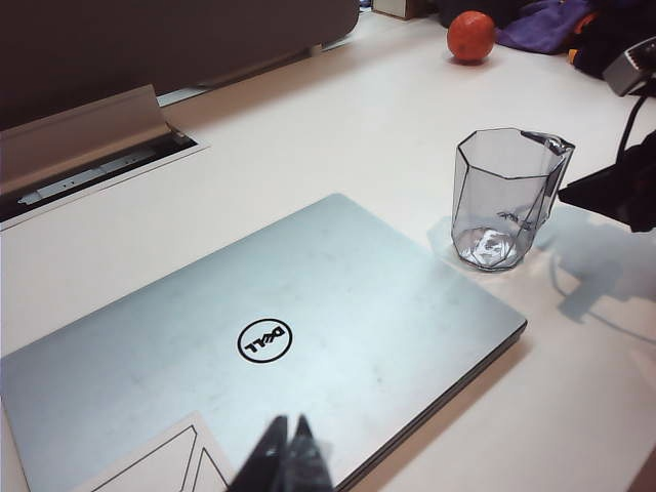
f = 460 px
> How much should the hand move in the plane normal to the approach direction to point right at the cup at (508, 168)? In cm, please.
right 15.6 centimeters and down 5.8 centimeters
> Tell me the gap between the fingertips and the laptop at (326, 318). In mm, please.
260 millimeters
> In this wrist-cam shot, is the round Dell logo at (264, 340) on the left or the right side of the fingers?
left
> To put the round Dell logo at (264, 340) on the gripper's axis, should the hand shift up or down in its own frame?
down
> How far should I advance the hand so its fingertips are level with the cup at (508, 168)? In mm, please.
326 millimeters
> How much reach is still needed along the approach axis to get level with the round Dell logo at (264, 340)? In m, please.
0.199 meters
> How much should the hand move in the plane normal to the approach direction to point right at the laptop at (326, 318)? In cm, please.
left 0.1 centimeters and down 14.0 centimeters
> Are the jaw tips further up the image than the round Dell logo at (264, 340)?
no
